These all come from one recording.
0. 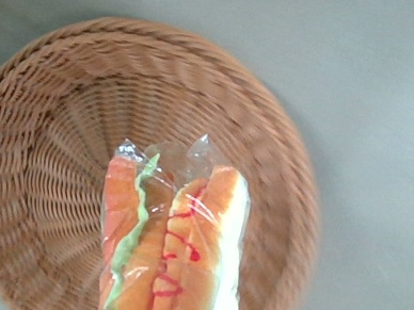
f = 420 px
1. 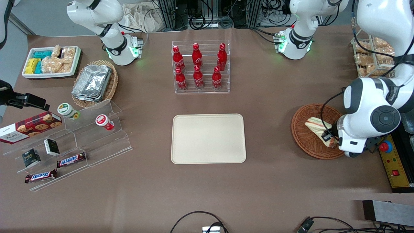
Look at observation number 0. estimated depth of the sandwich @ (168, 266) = 11.7 cm
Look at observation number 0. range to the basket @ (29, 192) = 37.6 cm
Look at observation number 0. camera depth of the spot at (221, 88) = 29.6 cm
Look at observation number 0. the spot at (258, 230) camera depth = 33.9 cm
